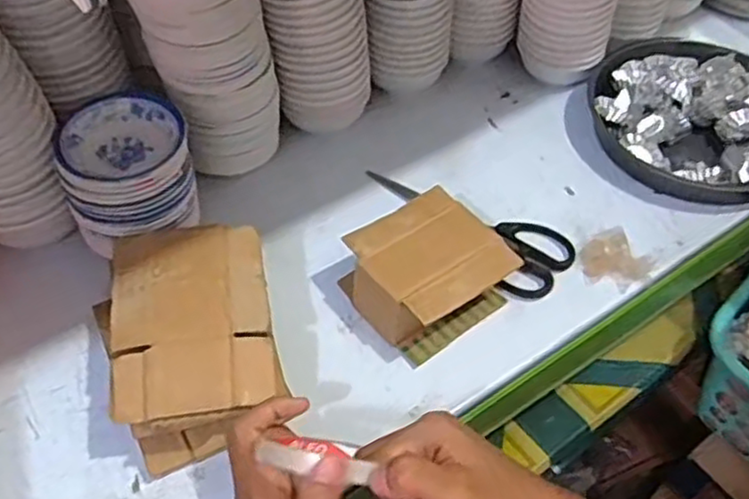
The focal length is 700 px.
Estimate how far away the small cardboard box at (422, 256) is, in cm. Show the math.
Opposite edges: (354, 307), (481, 220)
Actual span ≈ 11.7 cm
Span in the image = √((481 − 354)² + (307 − 220)²) = 154 px
Distance = focal length × actual span / span in the image = 700 × 11.7 / 154 = 53.2 cm
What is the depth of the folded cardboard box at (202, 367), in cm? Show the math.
Opposite edges: (162, 231), (200, 461)
Actual span ≈ 16.0 cm
Span in the image = √((200 − 162)² + (461 − 231)²) = 233 px
Distance = focal length × actual span / span in the image = 700 × 16.0 / 233 = 48.1 cm
